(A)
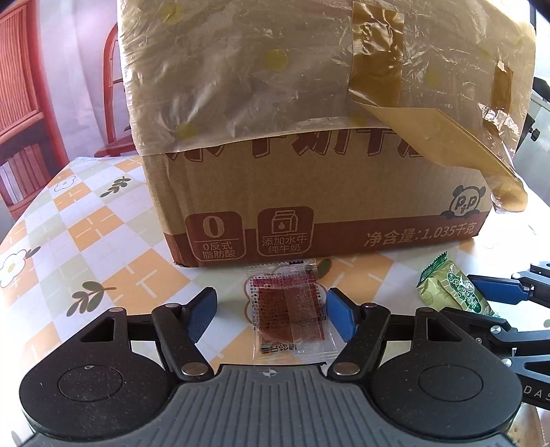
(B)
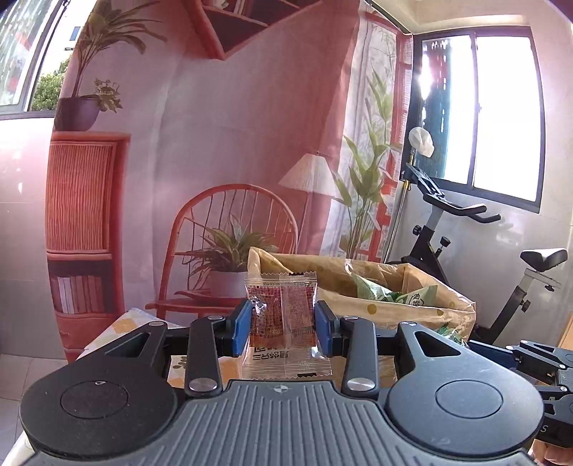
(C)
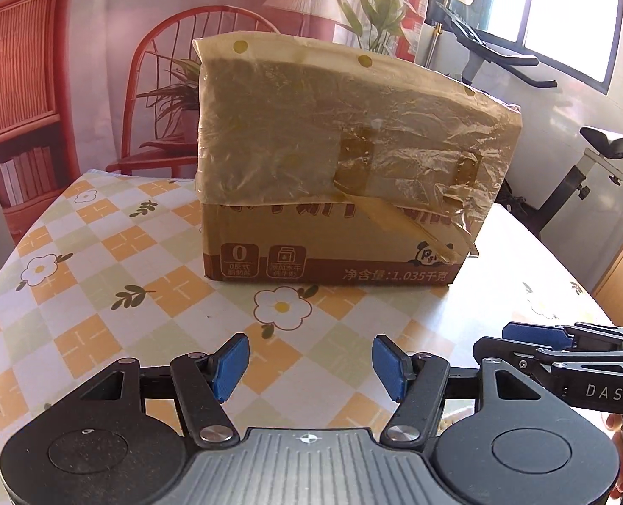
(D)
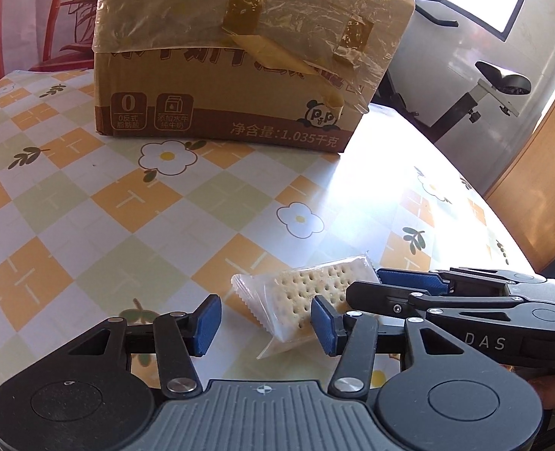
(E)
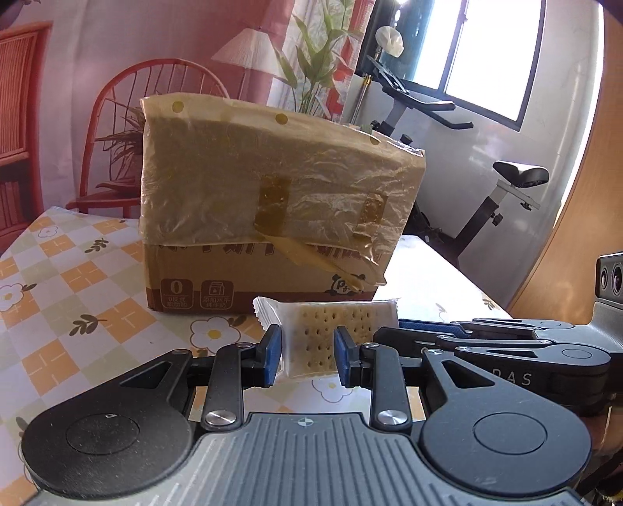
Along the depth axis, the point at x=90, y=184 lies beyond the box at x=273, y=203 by 274 mm.
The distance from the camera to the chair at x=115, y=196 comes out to 608 mm.
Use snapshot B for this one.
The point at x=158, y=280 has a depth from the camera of 660 mm.
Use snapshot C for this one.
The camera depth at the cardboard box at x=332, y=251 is 305 mm.
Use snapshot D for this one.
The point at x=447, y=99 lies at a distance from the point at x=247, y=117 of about 1246 mm.
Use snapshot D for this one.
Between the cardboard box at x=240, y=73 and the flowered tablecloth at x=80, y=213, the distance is 182 mm.
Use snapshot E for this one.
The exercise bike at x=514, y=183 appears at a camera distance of 859 mm.
